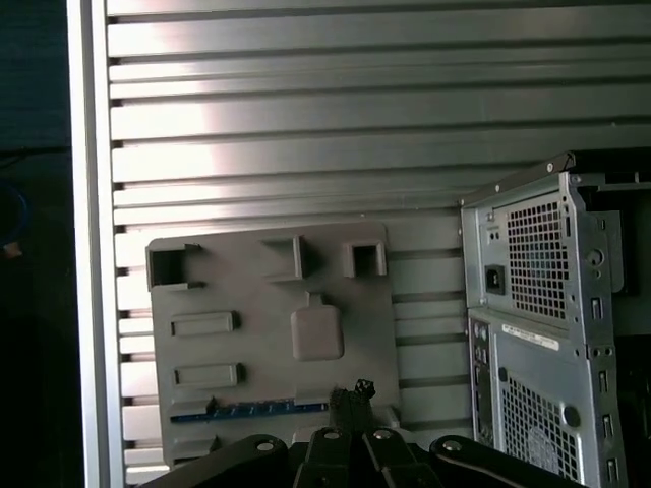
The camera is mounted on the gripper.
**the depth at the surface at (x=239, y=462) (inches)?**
It's about 3.7 inches away.

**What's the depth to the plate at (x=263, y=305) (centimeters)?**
Approximately 36.5 centimeters.

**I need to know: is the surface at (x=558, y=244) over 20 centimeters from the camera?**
Yes.

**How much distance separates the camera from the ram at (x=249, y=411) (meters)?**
That's 0.347 meters.

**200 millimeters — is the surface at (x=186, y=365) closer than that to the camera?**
No.

